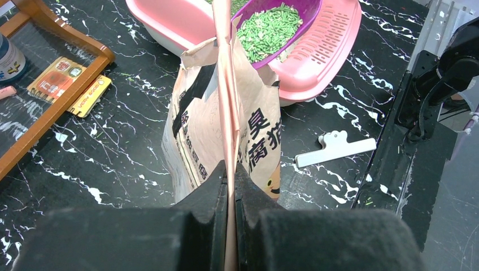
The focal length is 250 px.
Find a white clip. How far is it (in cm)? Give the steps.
Position in the image: (338, 149)
Opposite edges: (331, 132), (337, 158)
Size in the image = √((337 - 331)² + (158 - 132)²) = 27 px
Real size ≈ 4.5 cm
Distance = focal length × real size / size in the image = 250 × 4.5 / 27 = 41.7 cm
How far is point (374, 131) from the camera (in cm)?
44.0
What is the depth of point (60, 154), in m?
0.369
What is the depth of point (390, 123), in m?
0.450
